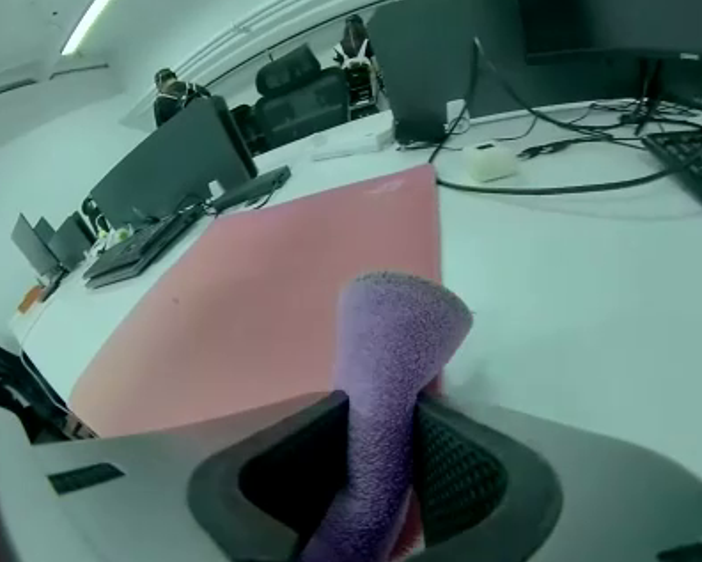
[request] Tell me the distance from the camera to point [206, 153]. In inches, please. Reply in plain English.
[reply] The distance between the lens and point [206, 153] is 23.7in.
[request] Which is at a greater distance from the camera, the purple cloth at [383, 403] or point [534, 213]? Reply in plain English.
[reply] In terms of distance to the camera, between the purple cloth at [383, 403] and point [534, 213] the larger belongs to point [534, 213].
[request] the depth at point [571, 410], in inches? Reply in plain English.
[reply] The z-distance from the camera to point [571, 410] is 3.6in.
[request] Distance of point [371, 444] from the lens, in inches? Reply in plain English.
[reply] The estimated depth of point [371, 444] from the camera is 3.4in.
[request] Straight-line distance, point [298, 360] to the purple cloth at [383, 403], in inches? Reply in plain English.
[reply] The distance from point [298, 360] to the purple cloth at [383, 403] is 4.2in.
[request] Guess how far point [435, 314] is from the lens. In inches, please. Reply in plain English.
[reply] The distance from the camera to point [435, 314] is 4.0in.
